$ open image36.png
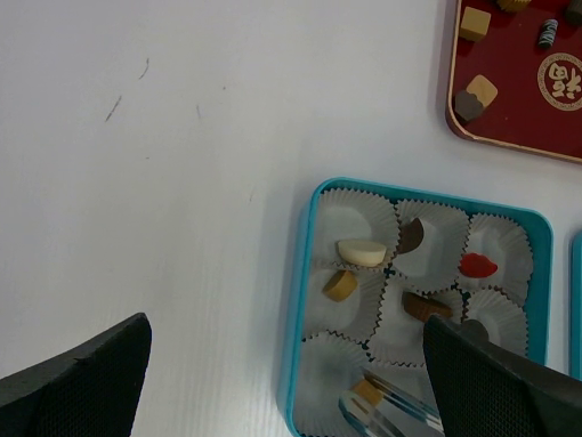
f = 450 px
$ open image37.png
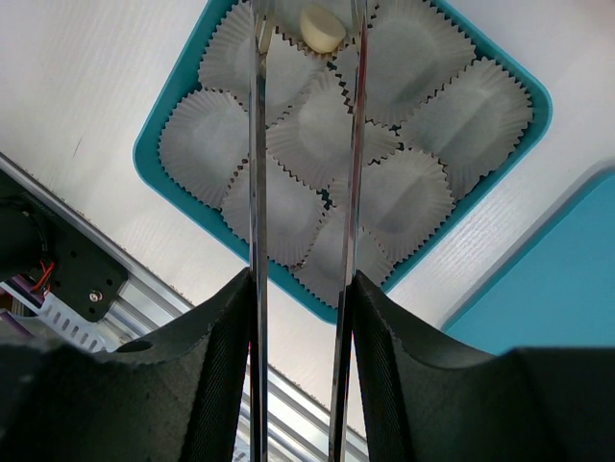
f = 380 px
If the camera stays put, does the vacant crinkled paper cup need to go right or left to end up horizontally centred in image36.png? Left.
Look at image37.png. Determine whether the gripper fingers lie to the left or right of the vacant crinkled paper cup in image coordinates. Left.
